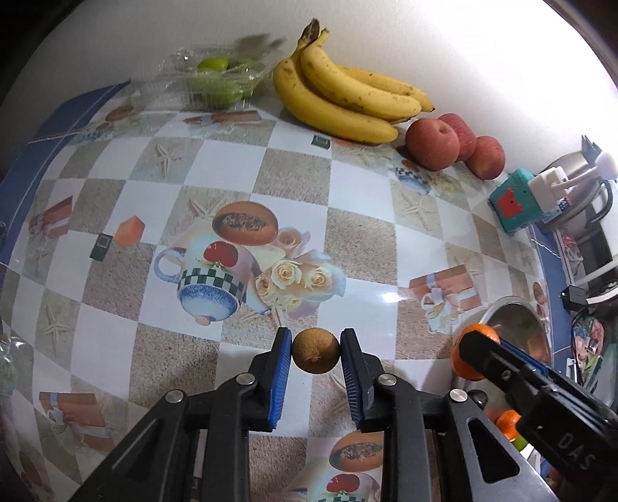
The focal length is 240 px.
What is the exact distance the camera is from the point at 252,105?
0.791ft

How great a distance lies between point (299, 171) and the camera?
0.209 metres

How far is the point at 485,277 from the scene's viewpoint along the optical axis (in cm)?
22.8

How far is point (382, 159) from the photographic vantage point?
248 mm

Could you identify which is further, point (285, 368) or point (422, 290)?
point (422, 290)

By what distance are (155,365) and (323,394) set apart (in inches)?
4.75

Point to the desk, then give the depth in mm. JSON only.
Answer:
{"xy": [359, 201], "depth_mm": 213}

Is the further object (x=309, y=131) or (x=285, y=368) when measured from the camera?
(x=309, y=131)

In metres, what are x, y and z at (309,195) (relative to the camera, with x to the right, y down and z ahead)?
(-0.003, -0.068, 0.202)

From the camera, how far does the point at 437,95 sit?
266 mm

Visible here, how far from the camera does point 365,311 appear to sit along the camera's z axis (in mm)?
179

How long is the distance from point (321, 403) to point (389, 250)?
0.453 ft

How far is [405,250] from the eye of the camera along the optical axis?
0.678ft

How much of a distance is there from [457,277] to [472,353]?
13.5 cm

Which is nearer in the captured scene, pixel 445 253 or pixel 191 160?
pixel 191 160

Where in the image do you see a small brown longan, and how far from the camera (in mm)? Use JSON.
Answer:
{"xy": [316, 350], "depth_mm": 116}

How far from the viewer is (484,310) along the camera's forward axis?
212 millimetres

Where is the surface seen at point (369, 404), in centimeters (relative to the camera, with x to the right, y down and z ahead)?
(1.9, 4.6, 7.1)

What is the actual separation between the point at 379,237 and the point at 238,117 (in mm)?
211
